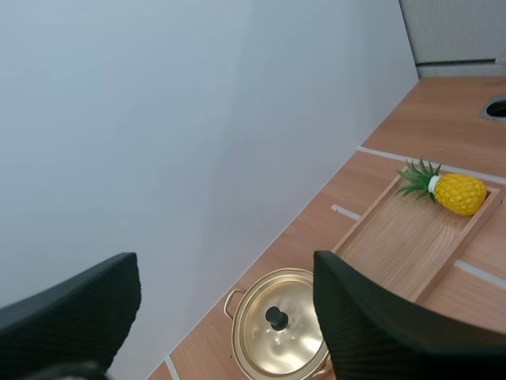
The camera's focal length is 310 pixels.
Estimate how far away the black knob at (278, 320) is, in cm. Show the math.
True size ≈ 3.3 cm
Edge pixels: (268, 310), (284, 326)
Size in the image = √((284 - 268)² + (326 - 310)²) = 23 px
Distance from the camera = focal length · true size / size in the image = 310 · 3.3 / 23 = 44.5 cm
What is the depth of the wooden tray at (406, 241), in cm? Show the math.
True size ≈ 16.4 cm
Edge pixels: (382, 194), (460, 254)
Size in the image = √((460 - 382)² + (254 - 194)²) = 98 px
Distance from the camera = focal length · true size / size in the image = 310 · 16.4 / 98 = 51.9 cm
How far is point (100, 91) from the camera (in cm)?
40.9
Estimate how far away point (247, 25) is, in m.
0.492
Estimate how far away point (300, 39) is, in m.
0.553
